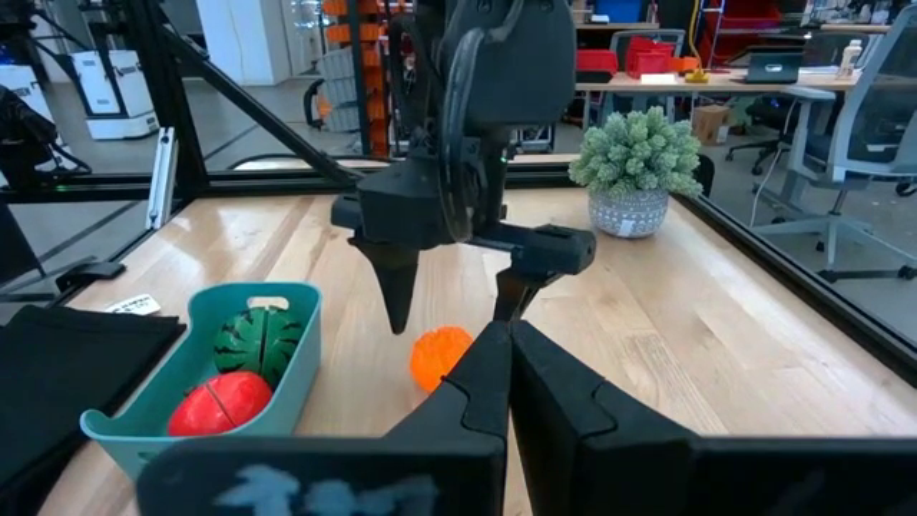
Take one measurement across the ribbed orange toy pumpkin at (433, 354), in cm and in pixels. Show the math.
True size ≈ 4.7 cm
Opposite edges: (414, 378), (456, 327)
Apparent size = √((456 - 414)² + (378 - 327)²) = 66 px
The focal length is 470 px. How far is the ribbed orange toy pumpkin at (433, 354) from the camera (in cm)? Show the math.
Depth = focal length × true size / apparent size = 470 × 4.7 / 66 = 33.5 cm
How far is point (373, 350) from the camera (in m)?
0.387
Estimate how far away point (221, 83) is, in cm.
63.3
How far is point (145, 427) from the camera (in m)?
0.283
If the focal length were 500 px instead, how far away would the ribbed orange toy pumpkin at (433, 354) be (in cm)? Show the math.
Depth = focal length × true size / apparent size = 500 × 4.7 / 66 = 35.6 cm
